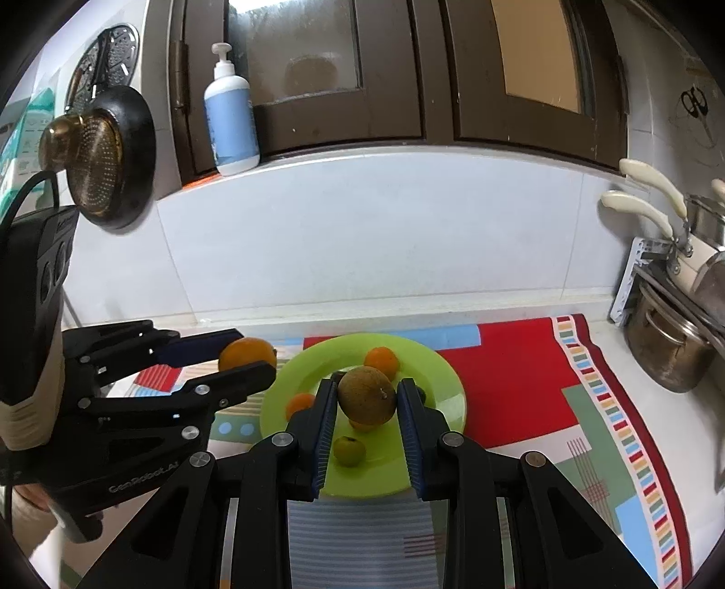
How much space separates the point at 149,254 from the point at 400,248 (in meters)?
0.374

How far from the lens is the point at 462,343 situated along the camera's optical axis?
0.355 m

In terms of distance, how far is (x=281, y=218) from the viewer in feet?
1.013

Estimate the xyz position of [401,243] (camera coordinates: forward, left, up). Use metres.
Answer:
(0.328, -0.041, 0.082)

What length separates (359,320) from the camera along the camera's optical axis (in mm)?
372

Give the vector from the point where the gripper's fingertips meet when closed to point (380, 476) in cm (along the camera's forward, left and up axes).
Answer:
(8.5, -1.1, -10.8)

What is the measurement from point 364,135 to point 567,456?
446 millimetres

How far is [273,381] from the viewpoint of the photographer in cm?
14.7

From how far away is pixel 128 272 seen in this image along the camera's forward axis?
1.111 ft

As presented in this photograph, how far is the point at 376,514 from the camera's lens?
19.4 cm

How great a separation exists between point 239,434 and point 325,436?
24.9 centimetres

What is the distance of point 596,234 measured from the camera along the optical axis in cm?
30.4

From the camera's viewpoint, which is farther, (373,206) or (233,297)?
(233,297)

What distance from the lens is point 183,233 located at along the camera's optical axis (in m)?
0.312

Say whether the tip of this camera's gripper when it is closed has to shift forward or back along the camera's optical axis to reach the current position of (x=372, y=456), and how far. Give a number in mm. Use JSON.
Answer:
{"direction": "forward", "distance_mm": 111}

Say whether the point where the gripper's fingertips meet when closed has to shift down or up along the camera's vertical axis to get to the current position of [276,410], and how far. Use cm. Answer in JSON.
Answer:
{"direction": "down", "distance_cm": 7.1}

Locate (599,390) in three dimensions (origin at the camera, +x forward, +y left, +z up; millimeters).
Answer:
(259, -303, -102)

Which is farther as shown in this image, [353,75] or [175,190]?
[175,190]

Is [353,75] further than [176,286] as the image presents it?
No

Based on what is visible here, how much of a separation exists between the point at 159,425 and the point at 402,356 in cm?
28.4

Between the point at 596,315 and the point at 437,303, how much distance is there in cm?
30.4

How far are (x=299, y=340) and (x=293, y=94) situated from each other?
13.66 inches

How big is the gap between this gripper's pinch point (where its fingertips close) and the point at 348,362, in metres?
0.220

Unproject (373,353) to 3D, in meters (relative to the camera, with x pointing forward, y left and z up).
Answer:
(0.314, -0.008, -0.047)

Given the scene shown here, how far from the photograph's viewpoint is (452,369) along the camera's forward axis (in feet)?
0.996
